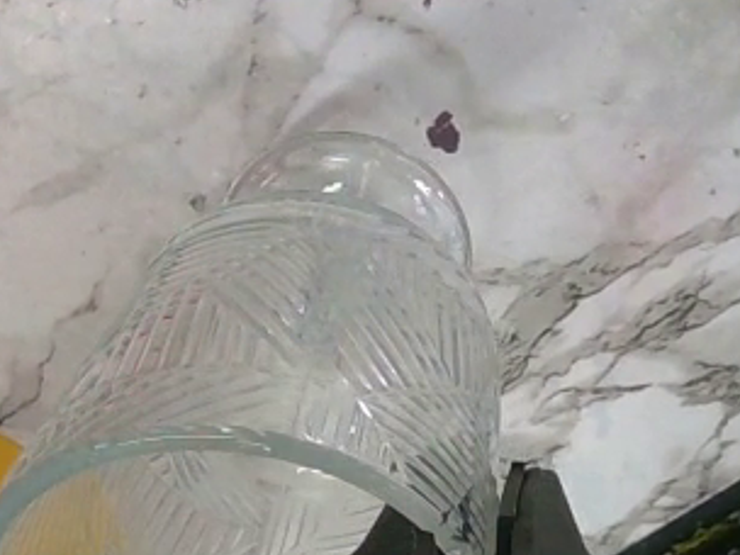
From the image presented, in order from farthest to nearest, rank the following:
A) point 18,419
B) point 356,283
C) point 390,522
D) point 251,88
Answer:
point 18,419 > point 251,88 > point 356,283 > point 390,522

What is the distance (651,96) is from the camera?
227 millimetres

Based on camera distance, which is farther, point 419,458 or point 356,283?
point 356,283

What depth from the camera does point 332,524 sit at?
167mm

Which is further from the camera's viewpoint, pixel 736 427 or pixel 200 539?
pixel 736 427

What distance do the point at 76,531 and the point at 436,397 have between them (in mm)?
58

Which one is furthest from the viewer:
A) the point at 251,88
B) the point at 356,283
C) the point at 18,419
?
the point at 18,419

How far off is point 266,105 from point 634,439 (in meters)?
0.137

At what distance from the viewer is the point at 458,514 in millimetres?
114

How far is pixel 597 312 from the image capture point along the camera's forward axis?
9.90 inches

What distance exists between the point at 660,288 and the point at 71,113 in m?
0.149

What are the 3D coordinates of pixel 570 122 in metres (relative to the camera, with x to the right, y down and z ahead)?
(0.049, -0.037, 0.230)

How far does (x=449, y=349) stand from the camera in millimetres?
143

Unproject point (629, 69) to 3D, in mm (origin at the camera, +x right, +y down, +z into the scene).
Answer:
(61, -49, 225)

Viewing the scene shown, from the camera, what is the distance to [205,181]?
23.7 cm

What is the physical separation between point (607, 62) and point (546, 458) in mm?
114

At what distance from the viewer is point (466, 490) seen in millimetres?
118

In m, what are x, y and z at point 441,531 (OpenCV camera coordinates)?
(0.008, 0.029, 0.109)

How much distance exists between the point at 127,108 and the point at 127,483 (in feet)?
0.338

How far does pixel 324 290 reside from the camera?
14.1cm

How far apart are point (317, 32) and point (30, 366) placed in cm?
11.3

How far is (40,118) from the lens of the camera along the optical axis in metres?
0.232

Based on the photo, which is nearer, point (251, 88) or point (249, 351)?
point (249, 351)
